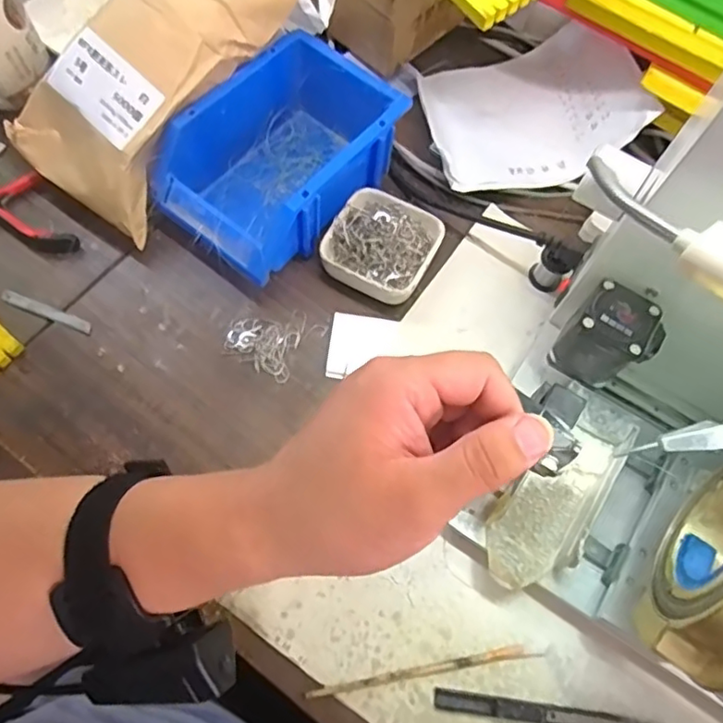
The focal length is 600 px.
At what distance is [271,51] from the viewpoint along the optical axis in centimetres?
47.6

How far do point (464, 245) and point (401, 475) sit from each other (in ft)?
1.055

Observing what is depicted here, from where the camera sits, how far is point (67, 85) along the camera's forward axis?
438 millimetres

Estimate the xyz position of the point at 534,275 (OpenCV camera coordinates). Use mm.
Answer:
(143, -71, 497)

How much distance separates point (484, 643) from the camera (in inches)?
15.33

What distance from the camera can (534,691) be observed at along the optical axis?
0.381 metres

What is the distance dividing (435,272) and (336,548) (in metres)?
0.302

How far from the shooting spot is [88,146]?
451mm

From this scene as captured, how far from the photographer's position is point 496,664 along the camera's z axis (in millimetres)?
385

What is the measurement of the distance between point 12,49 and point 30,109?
0.069 meters

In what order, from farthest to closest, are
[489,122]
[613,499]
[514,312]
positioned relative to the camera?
[489,122], [514,312], [613,499]

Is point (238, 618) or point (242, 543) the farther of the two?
point (238, 618)

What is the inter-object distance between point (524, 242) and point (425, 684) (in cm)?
34.1

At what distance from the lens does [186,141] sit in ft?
1.490

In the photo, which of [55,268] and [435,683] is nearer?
[435,683]

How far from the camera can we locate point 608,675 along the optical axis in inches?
15.07

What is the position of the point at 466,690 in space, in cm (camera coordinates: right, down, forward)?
(6.6, 20.7, 37.8)

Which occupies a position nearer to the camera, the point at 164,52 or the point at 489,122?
the point at 164,52

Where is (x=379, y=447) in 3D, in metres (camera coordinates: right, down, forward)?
(0.007, 0.033, 0.233)

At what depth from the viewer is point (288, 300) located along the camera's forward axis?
477mm

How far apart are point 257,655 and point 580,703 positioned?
0.674 ft

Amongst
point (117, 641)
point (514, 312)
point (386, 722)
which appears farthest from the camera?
point (514, 312)

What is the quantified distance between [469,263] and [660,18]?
0.716 ft
